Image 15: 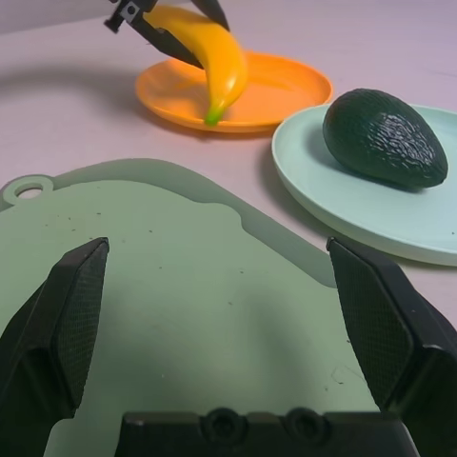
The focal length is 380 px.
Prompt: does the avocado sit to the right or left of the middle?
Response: right

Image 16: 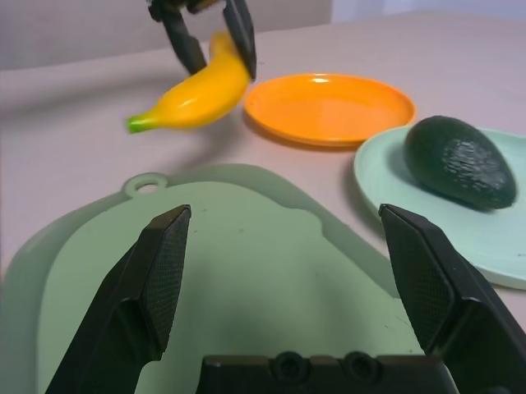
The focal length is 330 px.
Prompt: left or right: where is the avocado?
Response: right

